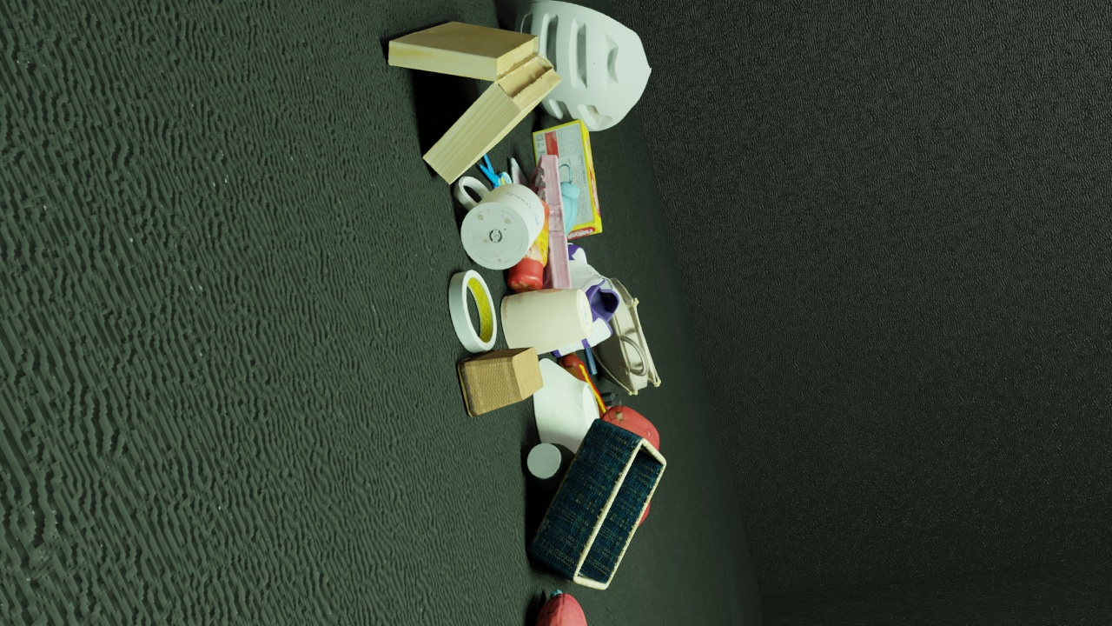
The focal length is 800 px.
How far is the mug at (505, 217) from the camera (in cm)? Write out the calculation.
Opposite edges: (500, 185), (500, 269)
Physical size ~ 10.4 cm
Size in pixels = 269 - 185 = 84 px
Distance from the camera = focal length * physical size / size in pixels = 800 * 10.4 / 84 = 99.0 cm
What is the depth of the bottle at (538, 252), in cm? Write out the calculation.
Opposite edges: (541, 201), (527, 291)
Physical size ~ 12.6 cm
Size in pixels = sqrt((541 - 527)**2 + (291 - 201)**2) = 91 px
Distance from the camera = focal length * physical size / size in pixels = 800 * 12.6 / 91 = 110.8 cm
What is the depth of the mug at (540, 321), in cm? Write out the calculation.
Opposite edges: (500, 320), (592, 320)
Physical size ~ 12.2 cm
Size in pixels = 592 - 500 = 92 px
Distance from the camera = focal length * physical size / size in pixels = 800 * 12.2 / 92 = 106.1 cm
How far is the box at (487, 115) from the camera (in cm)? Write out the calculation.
Opposite edges: (399, 36), (453, 182)
Physical size ~ 18.8 cm
Size in pixels = sqrt((453 - 399)**2 + (182 - 36)**2) = 156 px
Distance from the camera = focal length * physical size / size in pixels = 800 * 18.8 / 156 = 96.4 cm
